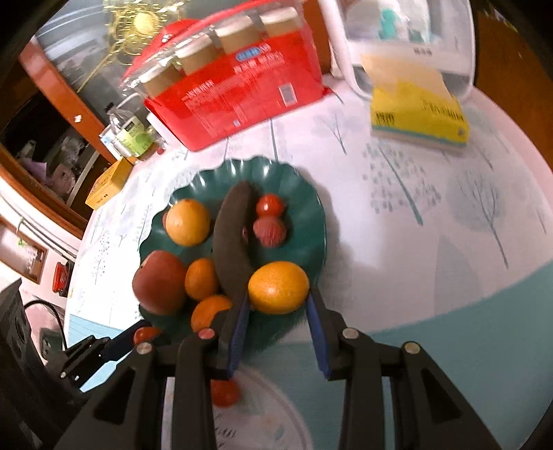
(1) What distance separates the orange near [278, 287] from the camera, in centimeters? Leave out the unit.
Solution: 10.6
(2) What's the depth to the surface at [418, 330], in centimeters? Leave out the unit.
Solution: 13.4
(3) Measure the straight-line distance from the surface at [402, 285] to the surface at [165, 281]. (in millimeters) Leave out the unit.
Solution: 216
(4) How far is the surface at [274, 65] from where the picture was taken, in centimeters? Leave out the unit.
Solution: 23.7
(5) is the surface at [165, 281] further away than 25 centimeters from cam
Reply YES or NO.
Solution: NO
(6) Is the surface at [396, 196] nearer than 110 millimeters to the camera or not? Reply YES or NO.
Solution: NO
